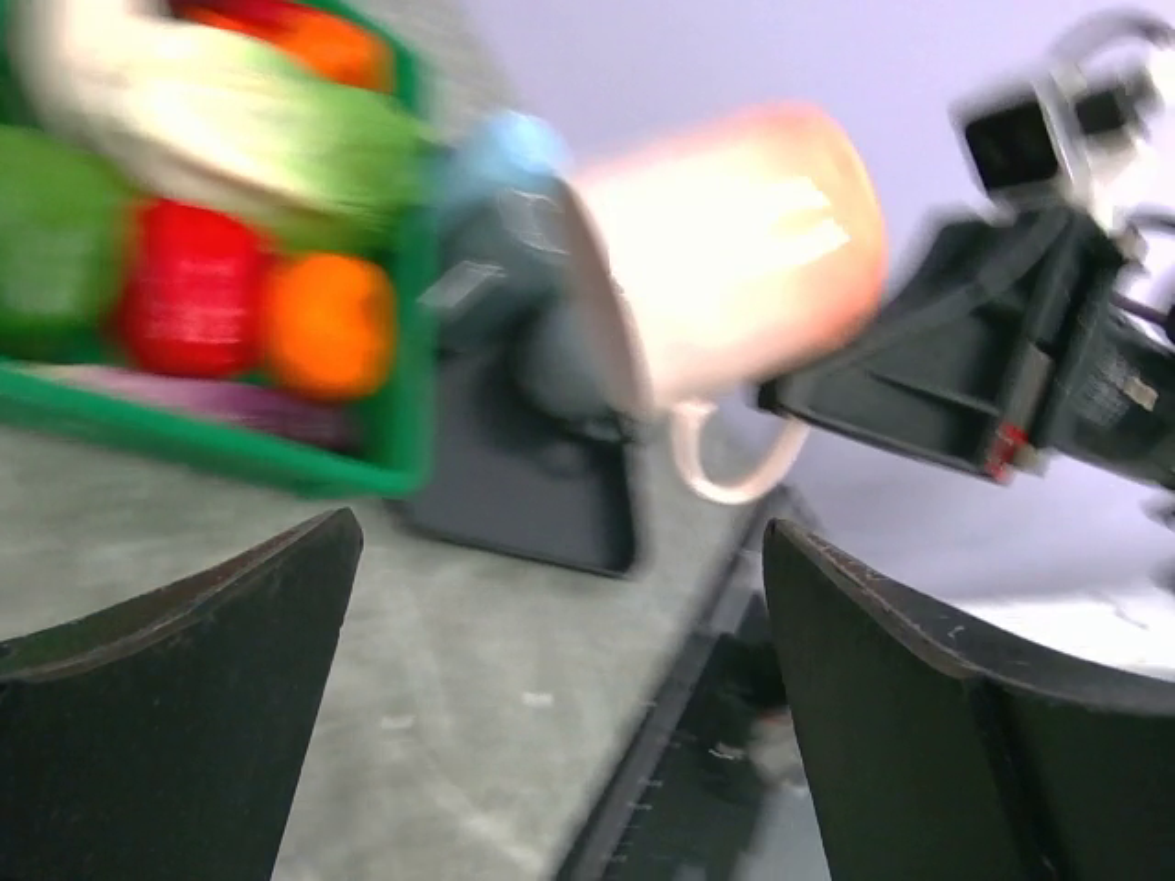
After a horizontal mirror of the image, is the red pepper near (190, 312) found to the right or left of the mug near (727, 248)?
right
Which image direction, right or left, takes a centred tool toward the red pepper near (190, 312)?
left
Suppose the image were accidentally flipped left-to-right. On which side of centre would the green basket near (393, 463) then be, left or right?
right
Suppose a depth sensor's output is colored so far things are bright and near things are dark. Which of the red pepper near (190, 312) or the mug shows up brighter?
the red pepper
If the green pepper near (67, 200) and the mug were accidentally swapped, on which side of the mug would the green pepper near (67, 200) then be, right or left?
right
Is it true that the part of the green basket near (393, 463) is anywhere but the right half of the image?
yes
